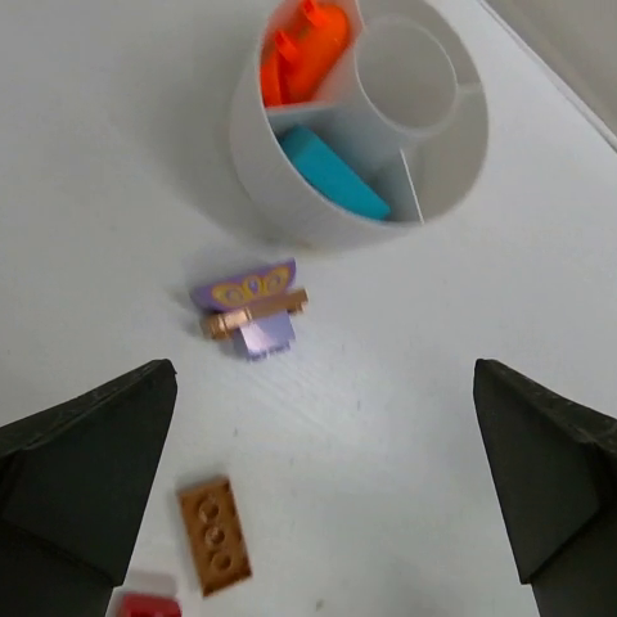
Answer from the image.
Q: Along the gripper's forward direction, how far do the fingertips have left to the white divided dish located at <401, 109>, in millimetres?
A: 195
Q: need to line the fingers up with the white divided dish located at <401, 109>, which way, left or right?
A: right
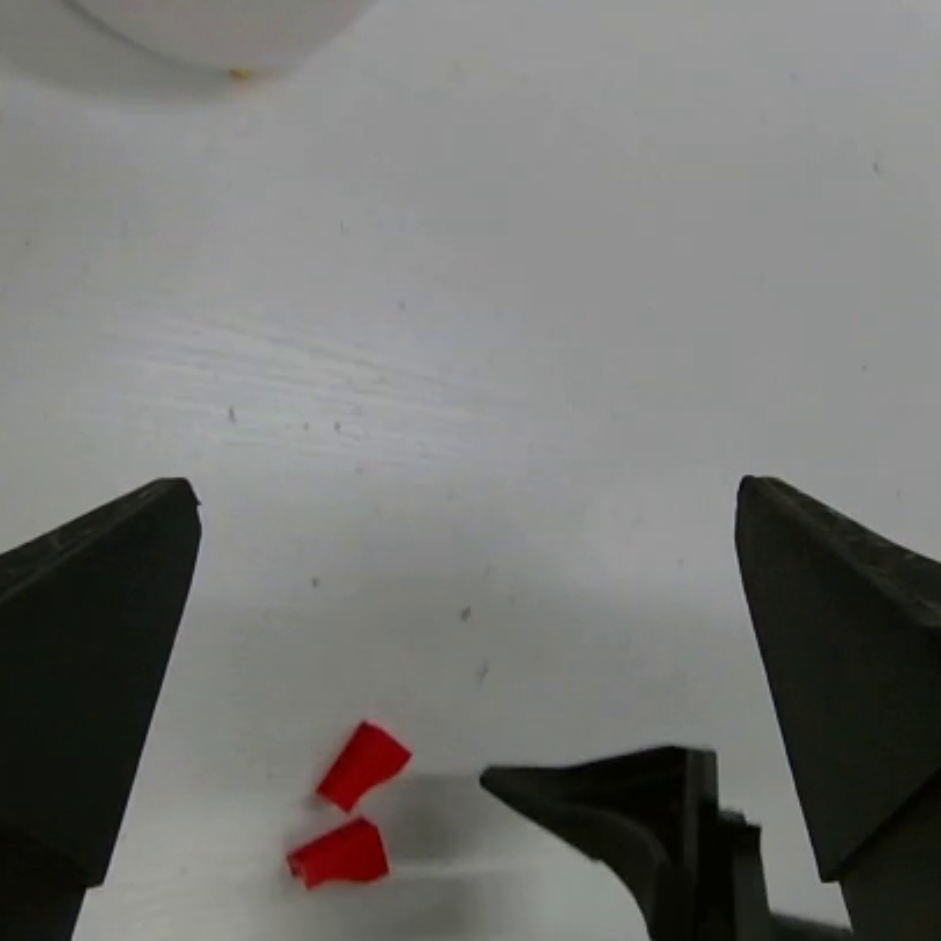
Q: Along the gripper's forward direction, how far do the fingertips have left to the white divided dish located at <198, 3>, in millimetres?
A: 205
Q: need to line the fingers up with the white divided dish, which way, left or right?
A: left
